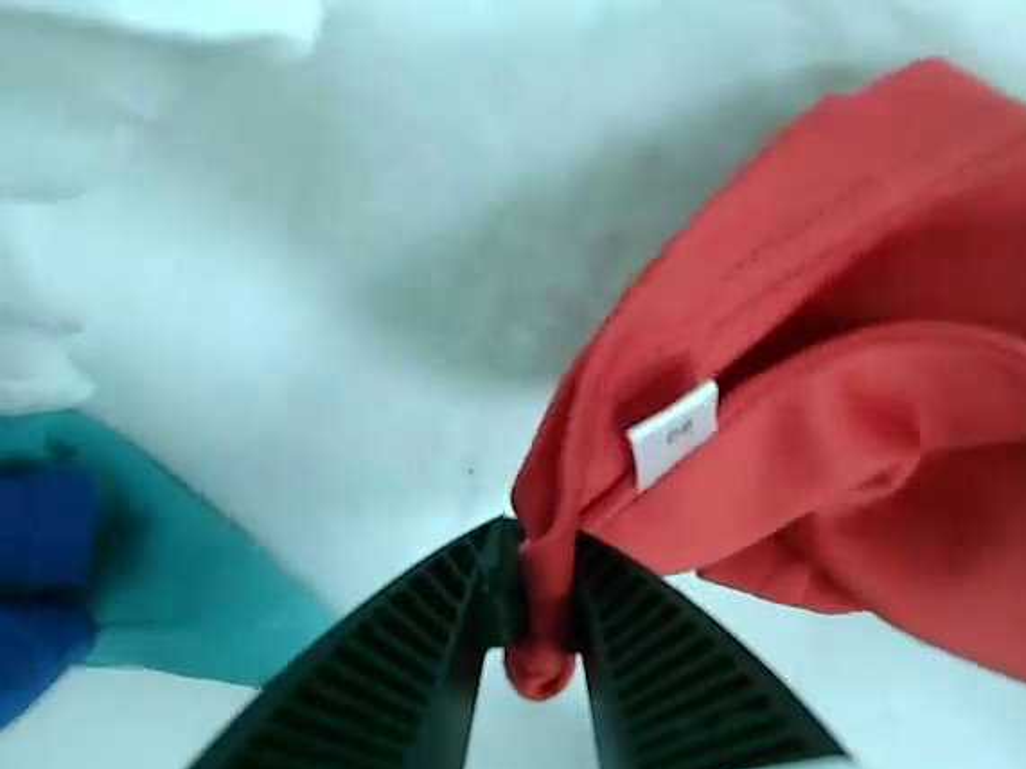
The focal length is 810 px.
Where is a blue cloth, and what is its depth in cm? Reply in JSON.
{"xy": [49, 507], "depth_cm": 15.0}
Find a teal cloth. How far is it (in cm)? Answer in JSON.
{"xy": [189, 601], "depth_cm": 17.3}
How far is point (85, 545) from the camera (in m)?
0.162
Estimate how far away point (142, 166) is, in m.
0.136
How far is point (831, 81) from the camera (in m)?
0.133
